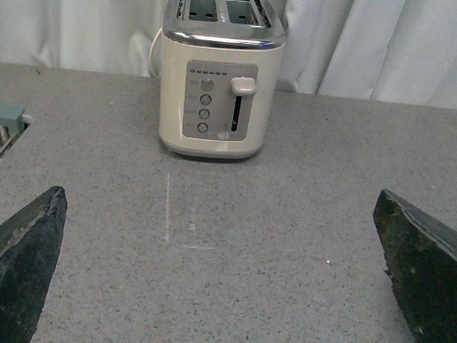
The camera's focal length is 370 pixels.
am i left of the toaster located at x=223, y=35
[1] No
[2] Yes
2
fingertips to the toaster, forward component along the gripper's axis only?
[1] 702 mm
[2] 1436 mm
[3] 343 mm
3
